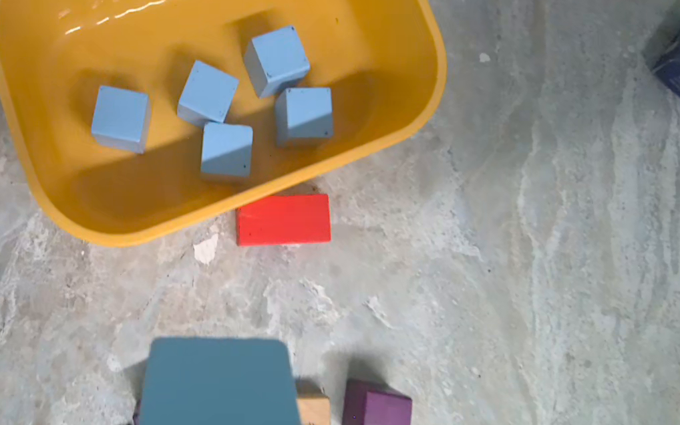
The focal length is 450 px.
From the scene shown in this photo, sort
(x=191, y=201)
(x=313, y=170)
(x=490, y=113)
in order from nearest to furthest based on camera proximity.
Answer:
(x=313, y=170) < (x=191, y=201) < (x=490, y=113)

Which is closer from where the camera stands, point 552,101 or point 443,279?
point 443,279

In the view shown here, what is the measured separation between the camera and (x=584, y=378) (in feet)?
1.219

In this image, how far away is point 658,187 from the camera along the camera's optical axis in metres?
0.412

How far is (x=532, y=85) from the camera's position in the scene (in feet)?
1.269

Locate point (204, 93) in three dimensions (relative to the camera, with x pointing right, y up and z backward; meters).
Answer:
(-0.084, 0.069, -0.265)

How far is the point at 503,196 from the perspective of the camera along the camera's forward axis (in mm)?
367

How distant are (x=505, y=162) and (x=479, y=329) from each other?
11.4cm

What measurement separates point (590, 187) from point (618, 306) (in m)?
0.080

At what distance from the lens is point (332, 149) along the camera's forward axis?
31.3 centimetres

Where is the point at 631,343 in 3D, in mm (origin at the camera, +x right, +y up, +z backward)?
(192, -83, -388)

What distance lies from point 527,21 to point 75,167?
35.2 centimetres

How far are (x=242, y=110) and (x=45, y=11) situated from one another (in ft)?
0.458

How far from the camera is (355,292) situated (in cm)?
32.0

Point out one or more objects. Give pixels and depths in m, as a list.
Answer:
- bench [552,299]: 0.371 m
- sixth block [218,405]: 0.090 m

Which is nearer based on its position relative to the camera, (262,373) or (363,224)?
(262,373)

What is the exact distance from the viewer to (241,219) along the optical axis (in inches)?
11.12

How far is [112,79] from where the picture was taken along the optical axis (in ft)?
0.890
